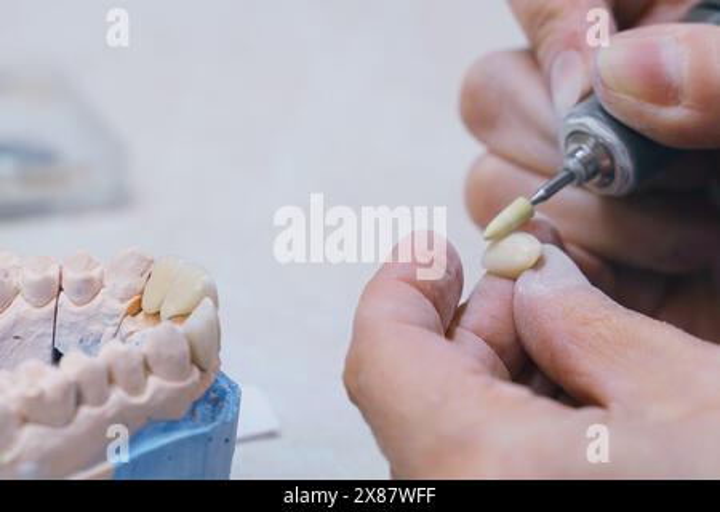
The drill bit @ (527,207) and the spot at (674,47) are 4.3 cm apart.
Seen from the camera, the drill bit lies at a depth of 32.0 cm.
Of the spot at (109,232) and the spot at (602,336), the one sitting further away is the spot at (109,232).
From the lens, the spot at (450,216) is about 44.6 cm away.
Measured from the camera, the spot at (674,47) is 30.5 cm away.
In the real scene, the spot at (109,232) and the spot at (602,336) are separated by 19.4 cm, point to point.
